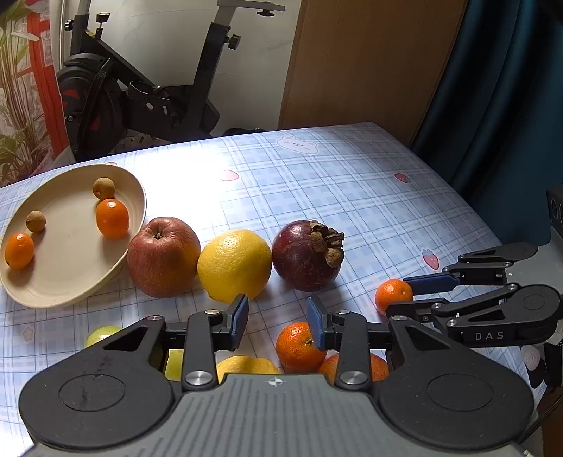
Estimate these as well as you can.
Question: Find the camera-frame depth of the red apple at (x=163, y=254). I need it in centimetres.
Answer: 17.3 cm or so.

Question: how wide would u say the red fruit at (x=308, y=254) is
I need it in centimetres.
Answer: 5.8 cm

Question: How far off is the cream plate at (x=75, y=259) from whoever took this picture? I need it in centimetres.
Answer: It's about 20.6 cm away.

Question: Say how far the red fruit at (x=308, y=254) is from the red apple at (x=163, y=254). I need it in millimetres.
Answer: About 106 mm apart.

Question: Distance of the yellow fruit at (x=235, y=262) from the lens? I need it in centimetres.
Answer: Approximately 18.0 cm.

